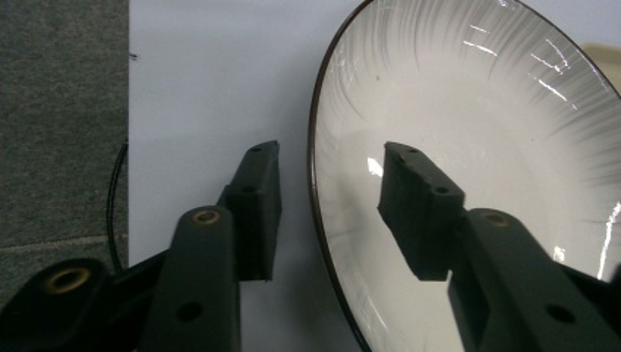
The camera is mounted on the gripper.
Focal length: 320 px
**Please determine whether the surface at (415, 311) is closer to the camera than the surface at (21, 113). Return JSON.**
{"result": true}

**In this image, is the surface at (38, 43) over 300 millimetres away from the camera? Return JSON.**
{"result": true}

**How far away does the surface at (409, 178) sit from the point where this was shot, in millimeters? Return JSON.**
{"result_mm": 85}

**Which is more close to camera, the surface at (161, 223) or the surface at (299, 100)? Return JSON.**
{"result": "surface at (161, 223)"}

**I need to know: is the surface at (293, 207) over 53 millimetres from the camera? Return JSON.**
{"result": true}

**Between the surface at (38, 43) and the surface at (409, 178), how far is it, in millimeters? Return JSON.**
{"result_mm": 882}

